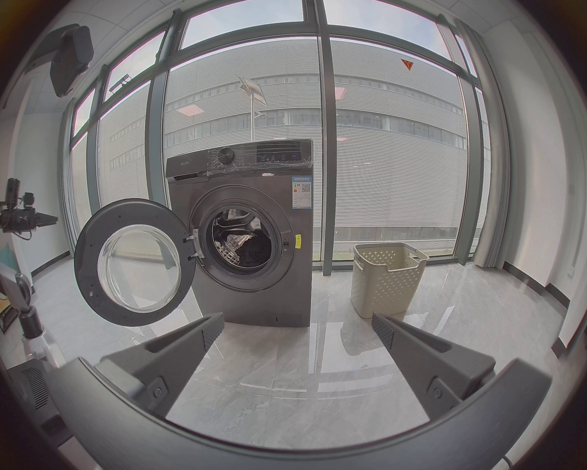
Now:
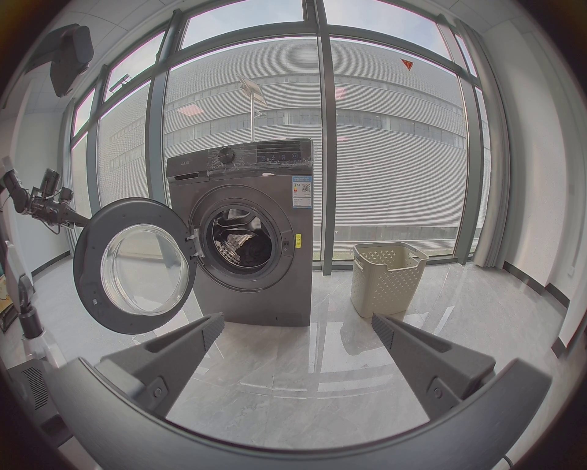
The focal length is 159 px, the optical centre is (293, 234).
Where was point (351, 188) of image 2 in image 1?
[350, 188]
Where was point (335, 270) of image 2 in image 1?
[335, 270]
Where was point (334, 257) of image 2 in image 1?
[334, 257]
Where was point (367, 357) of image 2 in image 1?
[367, 358]
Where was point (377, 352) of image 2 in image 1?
[377, 353]
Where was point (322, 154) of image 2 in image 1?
[322, 154]
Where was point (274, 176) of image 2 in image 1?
[274, 176]
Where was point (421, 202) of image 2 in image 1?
[421, 202]
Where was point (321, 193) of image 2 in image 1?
[321, 193]
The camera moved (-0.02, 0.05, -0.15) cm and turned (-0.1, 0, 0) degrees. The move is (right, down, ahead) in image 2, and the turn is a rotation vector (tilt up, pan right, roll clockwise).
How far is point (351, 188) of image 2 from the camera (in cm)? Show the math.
Same point in image 1: (350, 188)
Lens distortion: small
With the camera's turn undone = (350, 188) rotated by (0.1, 0, 0) degrees = (350, 188)
Parallax in x = 350 - 351 = -1 px, too small to triangulate
Depth by eye: about 107.4 cm
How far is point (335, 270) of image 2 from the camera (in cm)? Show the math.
Same point in image 1: (335, 270)
Lens distortion: small
With the camera's turn undone = (335, 270) rotated by (0.1, 0, 0) degrees = (335, 270)
Parallax in x = 335 - 335 = 0 px, too small to triangulate
Depth by eye: about 126.0 cm
